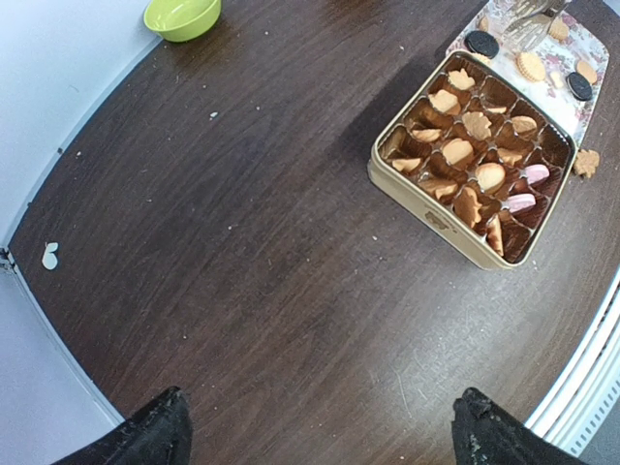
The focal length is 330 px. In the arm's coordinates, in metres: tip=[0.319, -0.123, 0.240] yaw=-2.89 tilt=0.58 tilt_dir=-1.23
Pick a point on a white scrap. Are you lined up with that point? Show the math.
White scrap: pixel (48, 256)
Spot straight below the gripper: (335, 330)
Gap right in the image: about -0.386 m
Gap up in the image: about 0.069 m
Image right, in the arm's axes = (cos(yaw), sin(yaw)) = (cos(-2.89), sin(-2.89)) = (-0.969, -0.249)
Image up, in the arm's axes = (-sin(yaw), cos(yaw)) = (0.249, -0.969)
Move = gap right * image right + gap up * image up = -0.386 * (-0.969, -0.249) + 0.069 * (0.249, -0.969) = (0.391, 0.029) m
Target = tip + move = (0.319, -0.123) + (0.391, 0.029) = (0.710, -0.094) m
Length of the move = sqrt(0.391^2 + 0.029^2) = 0.392 m
Lined up (within 0.02 m)? 0.392 >= 0.02, so no
